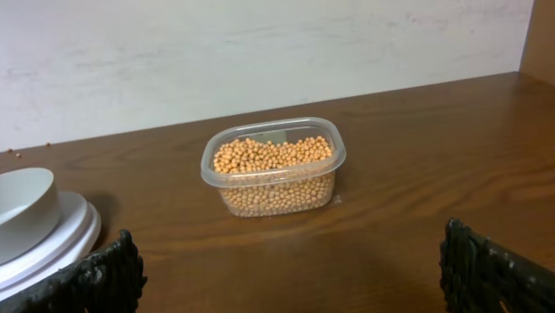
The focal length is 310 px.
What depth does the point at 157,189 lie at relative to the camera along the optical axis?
1.438 feet

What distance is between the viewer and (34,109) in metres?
0.581

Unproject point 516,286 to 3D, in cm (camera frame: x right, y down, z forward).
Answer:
(5.1, 2.7, 6.4)

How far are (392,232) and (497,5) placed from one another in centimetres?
53.8

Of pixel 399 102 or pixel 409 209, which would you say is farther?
pixel 399 102

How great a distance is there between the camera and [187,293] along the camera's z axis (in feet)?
0.939

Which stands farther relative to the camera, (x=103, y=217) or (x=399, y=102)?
(x=399, y=102)

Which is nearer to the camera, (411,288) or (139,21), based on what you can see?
(411,288)

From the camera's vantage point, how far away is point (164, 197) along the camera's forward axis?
418mm

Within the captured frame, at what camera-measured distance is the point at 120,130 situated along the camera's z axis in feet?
2.024

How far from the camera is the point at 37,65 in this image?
1.779 ft

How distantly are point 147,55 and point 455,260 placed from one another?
58.6 cm

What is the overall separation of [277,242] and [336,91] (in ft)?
1.279

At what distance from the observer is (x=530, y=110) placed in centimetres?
48.0

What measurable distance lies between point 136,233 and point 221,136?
154mm

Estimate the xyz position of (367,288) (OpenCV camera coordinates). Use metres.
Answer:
(0.077, 0.113, 0.263)

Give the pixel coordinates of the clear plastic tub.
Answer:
(208,161)

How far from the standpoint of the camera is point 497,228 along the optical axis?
0.971ft
